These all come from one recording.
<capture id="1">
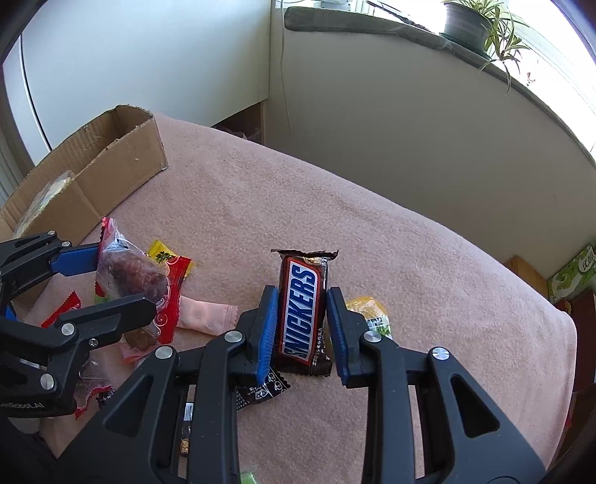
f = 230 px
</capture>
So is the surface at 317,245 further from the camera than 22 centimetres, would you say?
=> no
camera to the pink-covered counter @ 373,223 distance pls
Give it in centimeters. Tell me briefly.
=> It's about 18.8 centimetres away.
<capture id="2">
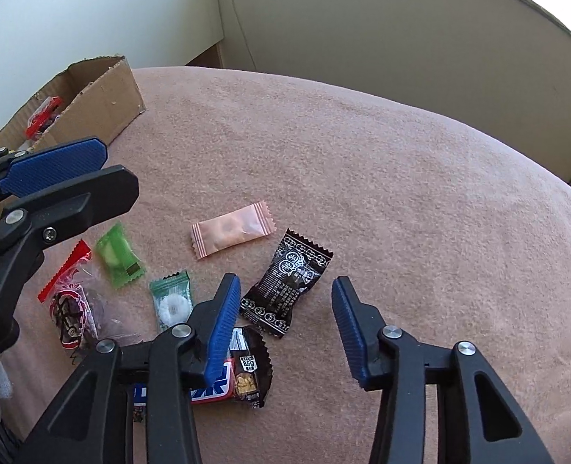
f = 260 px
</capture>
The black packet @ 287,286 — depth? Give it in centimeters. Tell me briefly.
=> Approximately 12.8 centimetres.
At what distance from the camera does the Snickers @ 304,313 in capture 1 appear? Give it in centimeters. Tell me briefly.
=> It's 11.3 centimetres away.
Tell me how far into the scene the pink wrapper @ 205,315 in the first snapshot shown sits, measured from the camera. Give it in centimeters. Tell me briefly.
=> 13.3 centimetres, roughly.
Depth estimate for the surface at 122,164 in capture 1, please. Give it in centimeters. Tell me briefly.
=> Close to 16.3 centimetres.
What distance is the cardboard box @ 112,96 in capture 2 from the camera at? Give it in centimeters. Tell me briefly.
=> Close to 17.0 centimetres.
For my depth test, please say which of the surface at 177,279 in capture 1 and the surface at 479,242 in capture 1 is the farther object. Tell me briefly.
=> The surface at 479,242 in capture 1 is the farther one.
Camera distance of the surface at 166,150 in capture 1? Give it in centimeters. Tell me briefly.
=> Looks like 23.9 centimetres.
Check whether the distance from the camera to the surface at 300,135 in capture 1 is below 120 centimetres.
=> yes
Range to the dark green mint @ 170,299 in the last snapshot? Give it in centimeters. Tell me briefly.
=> Looks like 12.9 centimetres.
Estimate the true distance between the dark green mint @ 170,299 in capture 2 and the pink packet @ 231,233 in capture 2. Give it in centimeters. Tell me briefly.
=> They're about 5.1 centimetres apart.
